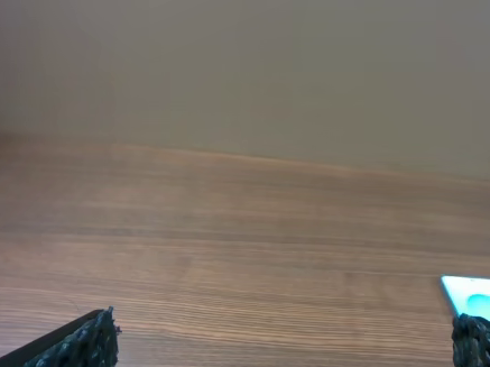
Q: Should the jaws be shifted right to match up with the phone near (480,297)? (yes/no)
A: yes
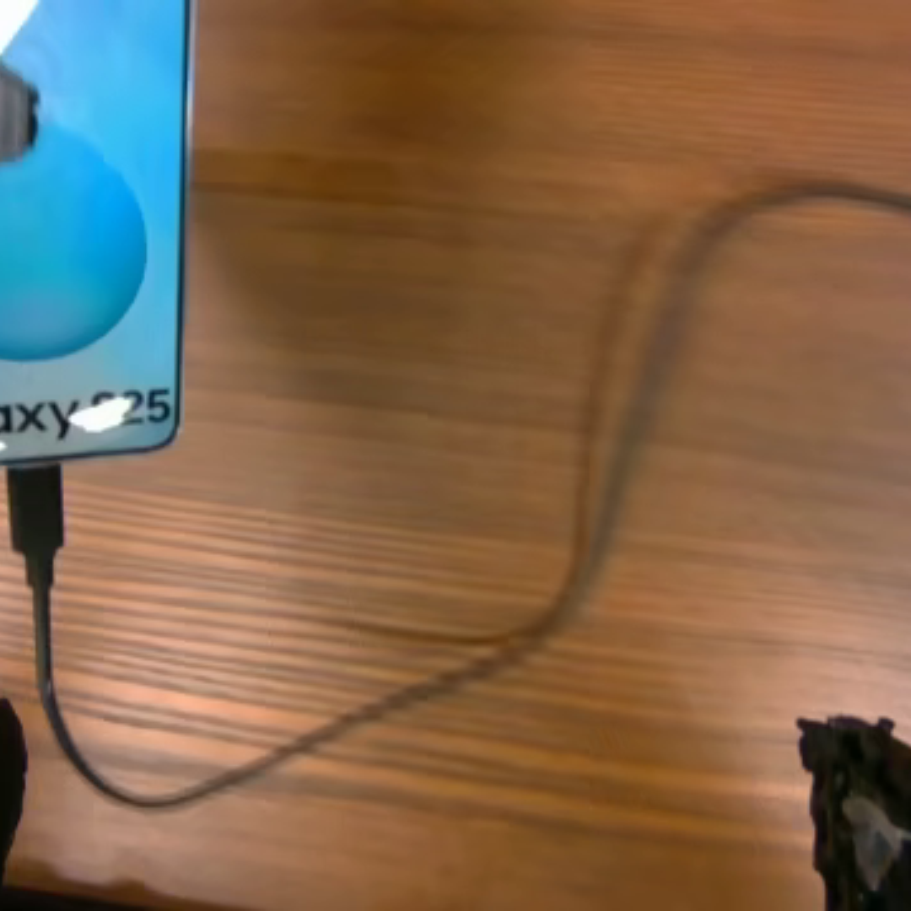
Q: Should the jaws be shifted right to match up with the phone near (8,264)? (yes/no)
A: no
